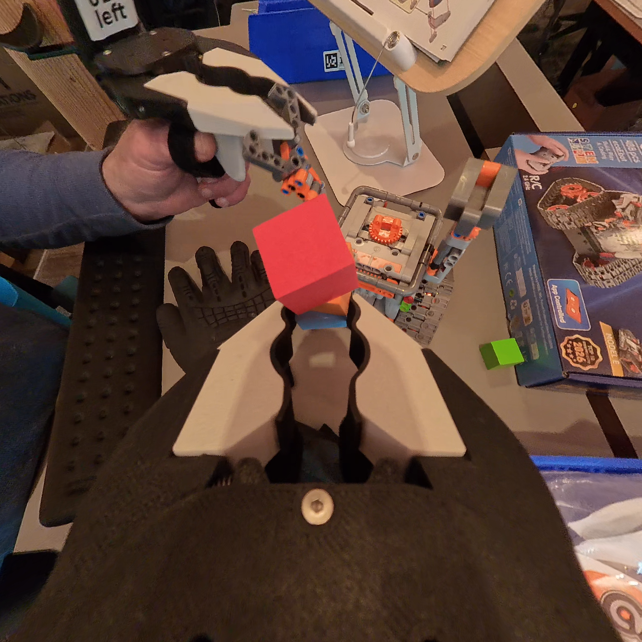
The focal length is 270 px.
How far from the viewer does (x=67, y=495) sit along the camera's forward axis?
254 millimetres

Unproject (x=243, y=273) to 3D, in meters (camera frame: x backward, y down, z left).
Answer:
(-0.329, -0.058, 0.095)

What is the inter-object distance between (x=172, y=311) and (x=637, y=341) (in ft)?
1.538

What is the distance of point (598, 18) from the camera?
4.606 ft

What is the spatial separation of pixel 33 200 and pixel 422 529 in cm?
42.6

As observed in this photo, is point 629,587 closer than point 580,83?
Yes

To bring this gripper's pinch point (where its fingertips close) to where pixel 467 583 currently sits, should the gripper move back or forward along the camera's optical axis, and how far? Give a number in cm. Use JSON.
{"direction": "back", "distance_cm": 11.2}

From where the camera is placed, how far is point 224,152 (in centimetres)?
19.6

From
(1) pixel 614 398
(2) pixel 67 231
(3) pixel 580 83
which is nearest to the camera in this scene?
(1) pixel 614 398

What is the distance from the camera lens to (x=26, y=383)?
0.906ft

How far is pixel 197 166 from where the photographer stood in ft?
0.654

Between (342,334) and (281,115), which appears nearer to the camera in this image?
(281,115)

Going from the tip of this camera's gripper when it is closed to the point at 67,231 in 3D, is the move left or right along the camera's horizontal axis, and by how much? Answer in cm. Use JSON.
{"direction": "left", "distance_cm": 28.8}

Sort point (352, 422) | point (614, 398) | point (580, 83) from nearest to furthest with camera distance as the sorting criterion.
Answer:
point (352, 422) → point (614, 398) → point (580, 83)

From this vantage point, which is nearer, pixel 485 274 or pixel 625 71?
pixel 485 274

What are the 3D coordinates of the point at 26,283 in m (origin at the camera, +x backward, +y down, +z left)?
(-0.928, -0.131, 1.014)

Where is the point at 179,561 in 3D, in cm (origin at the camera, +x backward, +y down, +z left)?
(-4.3, 3.8, 2.3)

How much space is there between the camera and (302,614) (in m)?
0.038

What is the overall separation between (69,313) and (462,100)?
4.225 ft

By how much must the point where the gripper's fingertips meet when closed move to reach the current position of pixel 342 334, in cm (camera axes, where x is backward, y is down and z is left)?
(-16.7, 3.1, -2.5)

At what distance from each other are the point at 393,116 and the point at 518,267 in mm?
344

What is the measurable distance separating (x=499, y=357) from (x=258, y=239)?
28.3 centimetres

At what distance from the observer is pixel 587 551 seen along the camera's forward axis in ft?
0.555

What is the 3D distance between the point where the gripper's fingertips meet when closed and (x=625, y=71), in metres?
2.713

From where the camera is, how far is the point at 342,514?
4.9cm

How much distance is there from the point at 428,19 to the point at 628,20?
6.548 ft

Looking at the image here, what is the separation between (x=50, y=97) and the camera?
658mm
